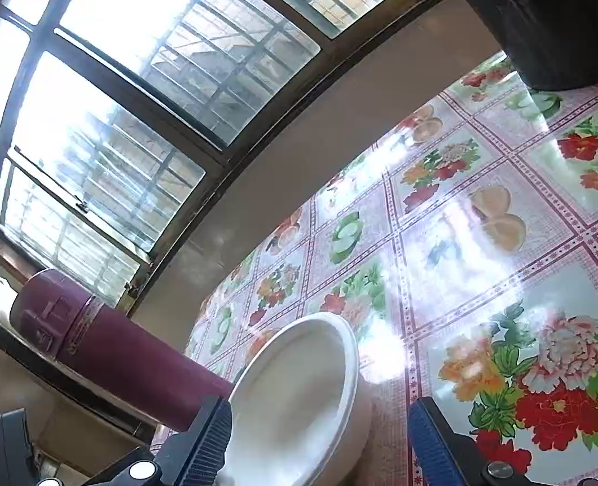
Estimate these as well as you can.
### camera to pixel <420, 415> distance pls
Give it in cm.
Close to 9.3 centimetres.

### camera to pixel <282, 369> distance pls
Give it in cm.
Close to 22.8 centimetres.

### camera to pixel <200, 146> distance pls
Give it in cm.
Close to 132.0 centimetres.

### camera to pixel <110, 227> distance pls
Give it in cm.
Close to 157.3 centimetres.

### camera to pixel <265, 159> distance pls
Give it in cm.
Close to 117.8 centimetres.

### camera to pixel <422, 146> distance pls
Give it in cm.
Close to 37.7 centimetres.

